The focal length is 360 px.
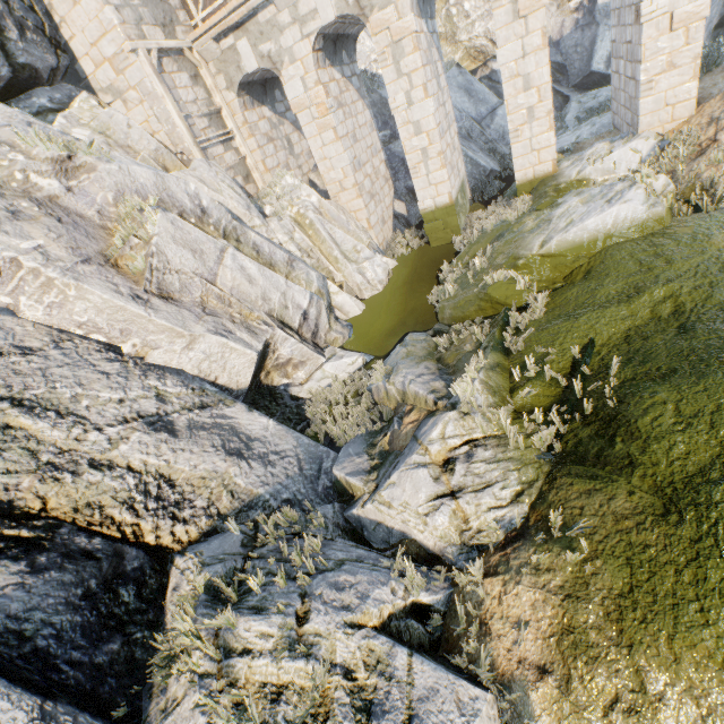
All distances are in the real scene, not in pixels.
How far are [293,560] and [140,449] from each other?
9.80 ft

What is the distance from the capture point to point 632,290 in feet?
19.1

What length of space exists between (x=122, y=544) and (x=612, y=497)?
575cm

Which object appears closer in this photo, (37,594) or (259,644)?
(259,644)

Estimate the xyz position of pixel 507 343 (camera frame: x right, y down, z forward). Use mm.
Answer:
(2486, -319, 6191)

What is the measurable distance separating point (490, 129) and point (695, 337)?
17.6 metres

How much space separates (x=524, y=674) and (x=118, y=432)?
19.4ft

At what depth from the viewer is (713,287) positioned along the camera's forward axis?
17.3ft

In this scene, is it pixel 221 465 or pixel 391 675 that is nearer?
pixel 391 675

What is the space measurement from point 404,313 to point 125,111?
10165 mm

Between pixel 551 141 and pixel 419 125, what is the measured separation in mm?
3761

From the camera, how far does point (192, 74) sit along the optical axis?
1117cm

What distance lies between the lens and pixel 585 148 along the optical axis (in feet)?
39.8

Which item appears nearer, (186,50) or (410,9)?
(410,9)

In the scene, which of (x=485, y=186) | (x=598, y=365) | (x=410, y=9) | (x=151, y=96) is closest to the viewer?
(x=598, y=365)

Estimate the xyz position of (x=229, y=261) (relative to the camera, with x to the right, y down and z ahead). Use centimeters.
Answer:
(-290, -219, 791)

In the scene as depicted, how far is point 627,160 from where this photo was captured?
362 inches

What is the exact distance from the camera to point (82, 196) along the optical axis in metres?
7.06

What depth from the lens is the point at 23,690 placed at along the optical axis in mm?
3068

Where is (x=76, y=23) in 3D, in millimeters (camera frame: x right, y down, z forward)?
(-7508, -8906, 9516)

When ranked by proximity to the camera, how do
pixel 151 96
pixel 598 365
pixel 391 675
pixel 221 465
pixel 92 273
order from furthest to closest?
pixel 151 96 > pixel 92 273 > pixel 221 465 > pixel 598 365 > pixel 391 675

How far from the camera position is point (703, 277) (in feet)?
17.8

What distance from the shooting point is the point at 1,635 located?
3.35 meters
